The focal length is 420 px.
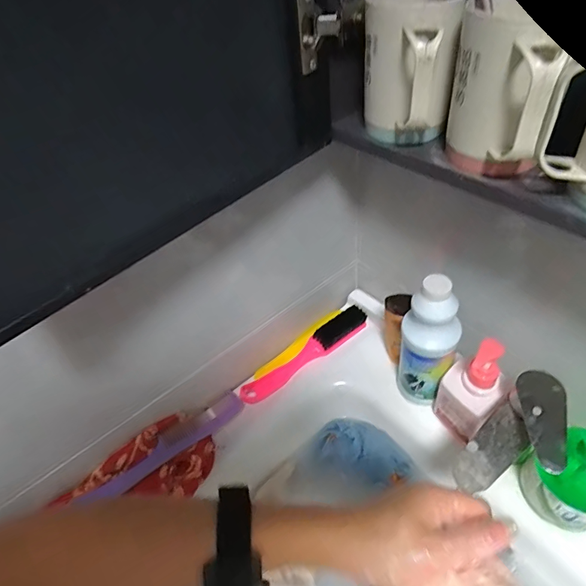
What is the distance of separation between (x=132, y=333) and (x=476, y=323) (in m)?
0.415

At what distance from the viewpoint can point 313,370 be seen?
2.032ft

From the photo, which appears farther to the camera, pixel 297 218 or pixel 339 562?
pixel 297 218

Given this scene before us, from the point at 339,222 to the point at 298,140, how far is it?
18.5 centimetres

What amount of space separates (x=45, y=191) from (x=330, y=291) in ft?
1.470

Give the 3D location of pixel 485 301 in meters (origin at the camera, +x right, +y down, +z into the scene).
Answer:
(0.244, 0.011, 0.524)

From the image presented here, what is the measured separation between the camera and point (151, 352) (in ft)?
1.548

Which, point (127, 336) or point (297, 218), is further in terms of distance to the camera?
point (297, 218)

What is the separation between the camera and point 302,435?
58.0cm

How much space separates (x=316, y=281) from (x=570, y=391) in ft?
1.146

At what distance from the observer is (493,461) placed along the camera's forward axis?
391mm

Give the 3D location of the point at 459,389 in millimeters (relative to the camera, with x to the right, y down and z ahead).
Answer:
(188, 109, 470)

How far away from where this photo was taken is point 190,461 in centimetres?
49.9

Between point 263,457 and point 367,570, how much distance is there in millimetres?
308

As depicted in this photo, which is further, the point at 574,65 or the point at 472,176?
the point at 472,176

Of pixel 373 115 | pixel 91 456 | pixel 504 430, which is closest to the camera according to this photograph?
pixel 373 115

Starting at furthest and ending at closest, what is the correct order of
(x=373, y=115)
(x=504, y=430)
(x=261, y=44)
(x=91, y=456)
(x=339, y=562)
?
(x=91, y=456) > (x=504, y=430) > (x=373, y=115) > (x=261, y=44) > (x=339, y=562)

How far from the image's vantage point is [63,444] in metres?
0.458

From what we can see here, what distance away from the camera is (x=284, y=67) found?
0.367 metres

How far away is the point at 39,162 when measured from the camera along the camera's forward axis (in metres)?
0.211

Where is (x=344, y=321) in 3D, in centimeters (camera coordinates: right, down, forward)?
(7.9, 4.3, 63.3)

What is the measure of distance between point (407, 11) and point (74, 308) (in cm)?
36.1

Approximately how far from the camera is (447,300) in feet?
1.418
